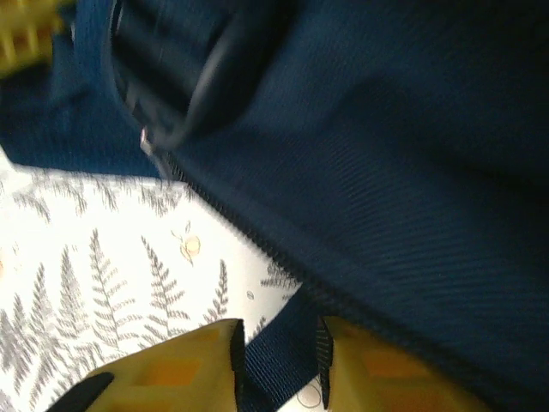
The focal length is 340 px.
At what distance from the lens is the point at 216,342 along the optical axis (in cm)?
7.5

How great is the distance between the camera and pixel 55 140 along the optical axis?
0.544 feet

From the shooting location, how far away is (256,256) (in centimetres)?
13.4

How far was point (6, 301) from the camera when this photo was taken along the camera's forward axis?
17.5 cm

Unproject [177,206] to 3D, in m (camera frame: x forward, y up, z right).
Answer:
(0.151, 0.000, -0.045)

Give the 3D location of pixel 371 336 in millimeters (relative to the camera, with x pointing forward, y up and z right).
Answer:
(75, -29, 21)

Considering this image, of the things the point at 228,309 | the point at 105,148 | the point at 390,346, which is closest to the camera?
the point at 390,346

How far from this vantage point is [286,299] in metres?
0.127

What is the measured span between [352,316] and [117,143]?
0.138m

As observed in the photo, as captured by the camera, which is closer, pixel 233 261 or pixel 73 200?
pixel 233 261

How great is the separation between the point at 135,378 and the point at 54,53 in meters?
0.153

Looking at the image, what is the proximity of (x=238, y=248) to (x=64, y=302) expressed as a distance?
0.316 ft

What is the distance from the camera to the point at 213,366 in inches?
2.55

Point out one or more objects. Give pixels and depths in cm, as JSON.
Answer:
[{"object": "navy strap", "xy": [280, 364], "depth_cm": 11.3}]

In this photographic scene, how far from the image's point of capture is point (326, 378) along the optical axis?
85mm

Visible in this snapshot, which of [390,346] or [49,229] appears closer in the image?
[390,346]

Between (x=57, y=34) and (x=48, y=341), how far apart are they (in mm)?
142

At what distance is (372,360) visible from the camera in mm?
68
